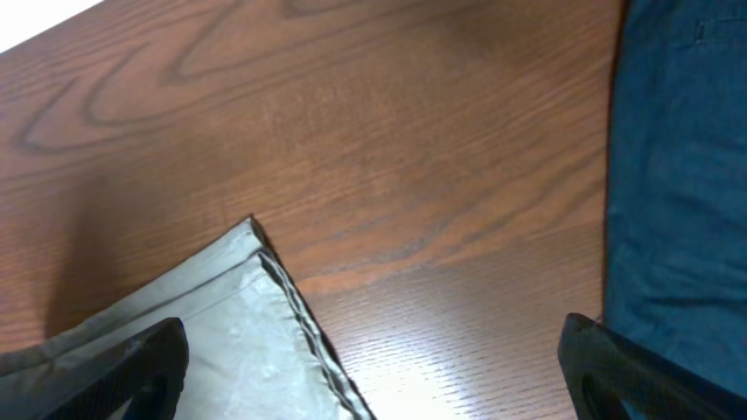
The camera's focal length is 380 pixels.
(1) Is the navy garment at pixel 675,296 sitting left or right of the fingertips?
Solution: right
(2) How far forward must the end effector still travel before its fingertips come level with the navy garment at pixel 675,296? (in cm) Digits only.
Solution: 14.2
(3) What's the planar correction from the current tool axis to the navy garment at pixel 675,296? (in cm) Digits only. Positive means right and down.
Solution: (21.2, 9.4)
